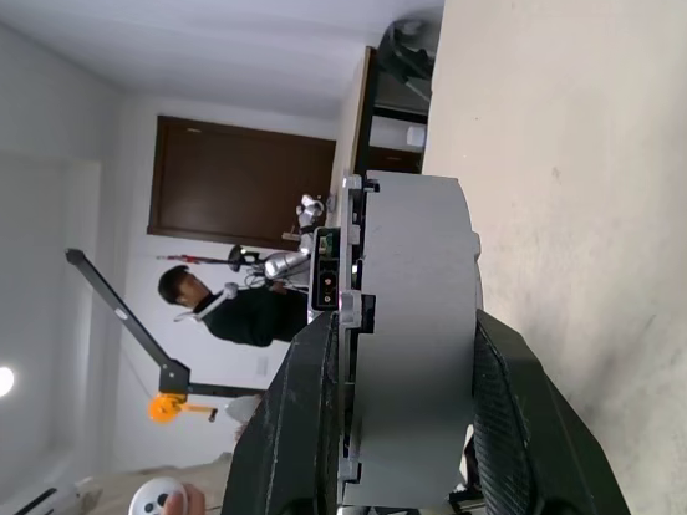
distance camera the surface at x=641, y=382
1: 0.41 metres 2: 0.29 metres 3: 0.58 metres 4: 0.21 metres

4

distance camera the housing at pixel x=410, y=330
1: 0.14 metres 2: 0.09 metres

2

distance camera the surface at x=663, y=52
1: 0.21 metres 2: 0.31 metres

1

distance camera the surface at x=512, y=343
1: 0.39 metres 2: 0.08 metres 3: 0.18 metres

2

